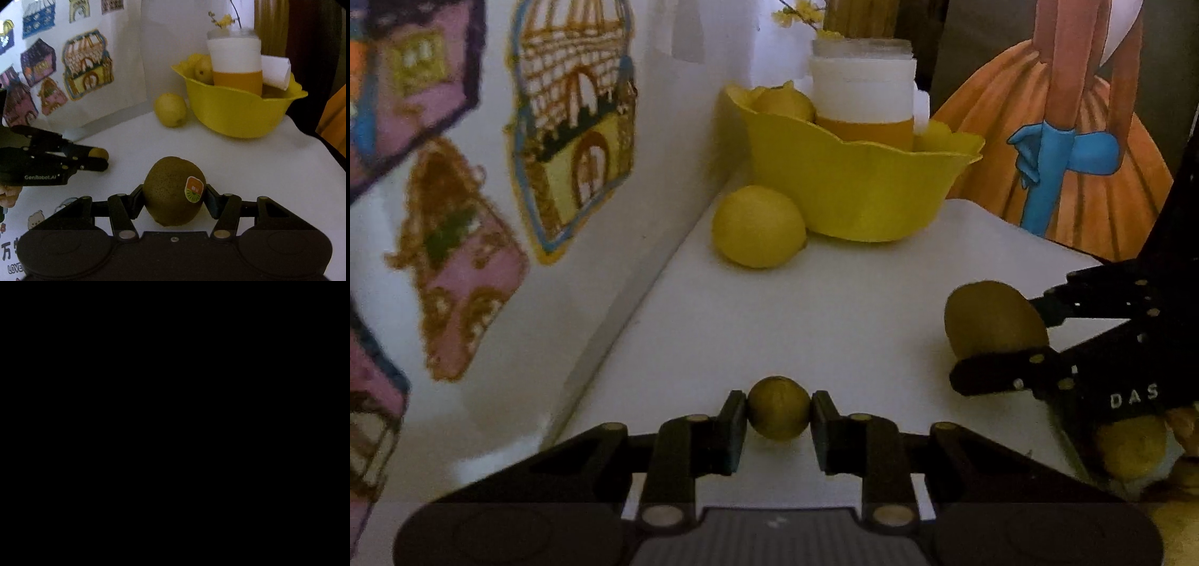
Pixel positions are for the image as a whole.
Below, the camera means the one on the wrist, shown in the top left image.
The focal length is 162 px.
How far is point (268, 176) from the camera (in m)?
0.190
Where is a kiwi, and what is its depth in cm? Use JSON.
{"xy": [173, 191], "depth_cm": 11.2}
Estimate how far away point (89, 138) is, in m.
0.268
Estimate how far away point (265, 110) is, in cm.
17.3
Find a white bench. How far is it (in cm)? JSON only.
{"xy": [248, 169], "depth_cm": 20.2}
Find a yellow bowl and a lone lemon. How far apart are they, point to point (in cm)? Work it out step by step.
Yellow bowl: pixel (235, 112), depth ~ 18.9 cm
Lone lemon: pixel (170, 109), depth ~ 24.8 cm
Difference in the image plane ~ 8.4 cm
Depth difference = 24.8 - 18.9 = 5.9 cm
Straight-line distance = sqrt(difference in the image plane**2 + depth difference**2) = sqrt(8.4**2 + 5.9**2) = 10.3 cm
